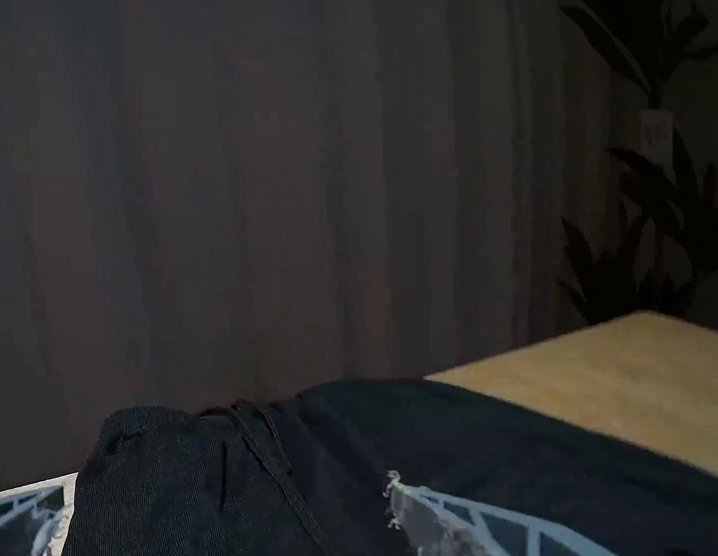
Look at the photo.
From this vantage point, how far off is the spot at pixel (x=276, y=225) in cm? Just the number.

113.0

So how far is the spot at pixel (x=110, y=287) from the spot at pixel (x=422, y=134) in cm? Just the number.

80.4

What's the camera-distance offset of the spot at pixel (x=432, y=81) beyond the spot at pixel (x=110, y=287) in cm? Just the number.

25.2

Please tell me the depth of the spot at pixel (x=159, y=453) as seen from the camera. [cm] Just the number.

35.7

